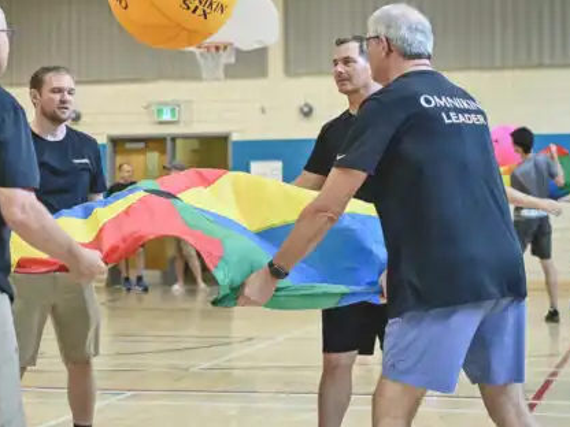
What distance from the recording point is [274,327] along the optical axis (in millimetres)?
13788

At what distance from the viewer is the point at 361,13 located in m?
20.1

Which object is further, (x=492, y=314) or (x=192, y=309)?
(x=192, y=309)

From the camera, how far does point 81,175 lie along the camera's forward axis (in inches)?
230

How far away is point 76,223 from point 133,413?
8.72ft

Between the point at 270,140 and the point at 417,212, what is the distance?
1644 centimetres

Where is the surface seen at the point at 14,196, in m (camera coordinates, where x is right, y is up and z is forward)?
(-0.85, 0.05, 3.88)

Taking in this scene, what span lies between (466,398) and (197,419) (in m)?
1.91

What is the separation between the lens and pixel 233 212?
5.53 metres

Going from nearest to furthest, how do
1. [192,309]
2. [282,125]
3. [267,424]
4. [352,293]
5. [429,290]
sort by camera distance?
[429,290], [352,293], [267,424], [192,309], [282,125]

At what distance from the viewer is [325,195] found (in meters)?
4.13

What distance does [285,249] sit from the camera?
4321 millimetres

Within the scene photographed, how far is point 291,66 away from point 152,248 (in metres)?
3.89

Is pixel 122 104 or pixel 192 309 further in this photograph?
pixel 122 104

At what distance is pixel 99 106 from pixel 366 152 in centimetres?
1750

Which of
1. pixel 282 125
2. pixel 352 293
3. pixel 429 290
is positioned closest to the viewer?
pixel 429 290

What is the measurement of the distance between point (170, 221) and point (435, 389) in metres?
1.62

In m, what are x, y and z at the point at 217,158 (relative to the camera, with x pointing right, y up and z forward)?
(-1.14, 0.93, 20.95)

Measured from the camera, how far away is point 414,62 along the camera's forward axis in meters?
4.34

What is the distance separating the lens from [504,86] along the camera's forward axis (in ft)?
64.3

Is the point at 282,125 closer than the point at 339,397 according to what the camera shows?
No

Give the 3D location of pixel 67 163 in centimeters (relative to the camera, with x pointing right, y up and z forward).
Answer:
(-102, 23, 581)

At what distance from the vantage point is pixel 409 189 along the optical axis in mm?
4155
